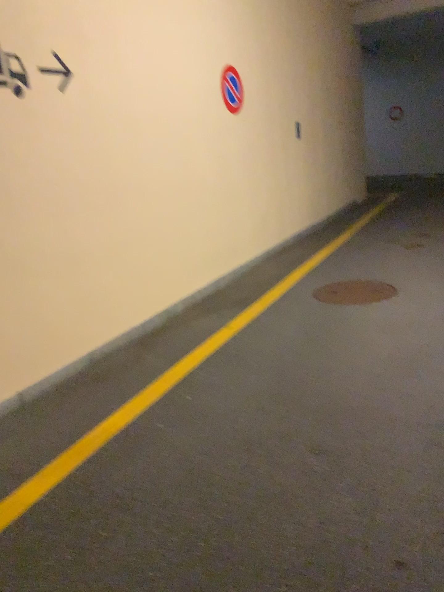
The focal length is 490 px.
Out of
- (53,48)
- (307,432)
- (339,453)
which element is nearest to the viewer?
(339,453)

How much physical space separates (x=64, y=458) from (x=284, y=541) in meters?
1.26

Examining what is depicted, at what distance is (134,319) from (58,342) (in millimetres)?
849

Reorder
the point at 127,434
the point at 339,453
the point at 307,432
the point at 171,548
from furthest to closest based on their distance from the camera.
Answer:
the point at 127,434 → the point at 307,432 → the point at 339,453 → the point at 171,548

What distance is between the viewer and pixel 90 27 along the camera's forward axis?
3584 millimetres

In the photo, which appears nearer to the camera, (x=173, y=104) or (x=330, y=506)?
(x=330, y=506)

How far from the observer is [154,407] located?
2.97 meters

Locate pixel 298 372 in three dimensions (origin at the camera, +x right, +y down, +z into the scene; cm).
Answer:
(50, 54, 318)

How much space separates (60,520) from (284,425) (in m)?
1.17

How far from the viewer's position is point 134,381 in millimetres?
3354

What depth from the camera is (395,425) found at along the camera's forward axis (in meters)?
2.49

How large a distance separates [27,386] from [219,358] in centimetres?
132

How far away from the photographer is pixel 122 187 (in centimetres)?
397

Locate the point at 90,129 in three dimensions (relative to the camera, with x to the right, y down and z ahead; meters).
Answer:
(-0.97, -1.18, 3.63)

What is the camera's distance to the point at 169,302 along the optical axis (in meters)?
4.59

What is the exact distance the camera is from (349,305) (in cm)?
433

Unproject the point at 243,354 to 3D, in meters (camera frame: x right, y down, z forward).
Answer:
(0.16, 0.47, 3.59)

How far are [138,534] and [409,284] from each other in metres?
3.63

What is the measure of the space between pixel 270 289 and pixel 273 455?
2.76 meters

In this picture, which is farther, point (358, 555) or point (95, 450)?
point (95, 450)

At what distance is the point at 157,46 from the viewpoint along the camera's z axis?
428 centimetres

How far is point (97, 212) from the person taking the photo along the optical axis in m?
3.73

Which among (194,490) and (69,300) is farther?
(69,300)
